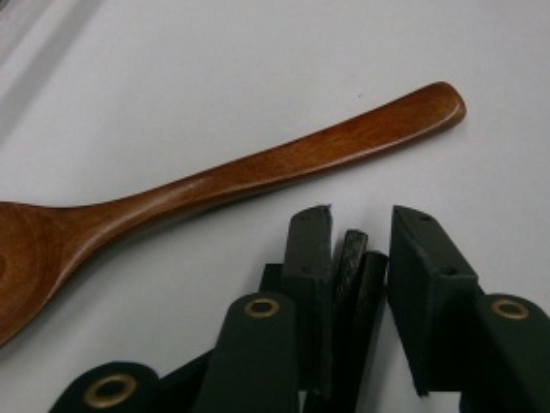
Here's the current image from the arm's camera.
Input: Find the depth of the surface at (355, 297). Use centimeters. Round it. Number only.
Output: 9
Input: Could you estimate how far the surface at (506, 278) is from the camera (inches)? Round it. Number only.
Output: 4
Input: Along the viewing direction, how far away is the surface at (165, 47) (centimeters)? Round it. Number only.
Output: 15
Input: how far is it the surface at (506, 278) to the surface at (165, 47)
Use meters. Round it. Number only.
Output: 0.13
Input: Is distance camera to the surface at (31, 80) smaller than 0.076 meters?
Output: Nope
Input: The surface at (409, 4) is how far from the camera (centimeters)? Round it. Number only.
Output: 16
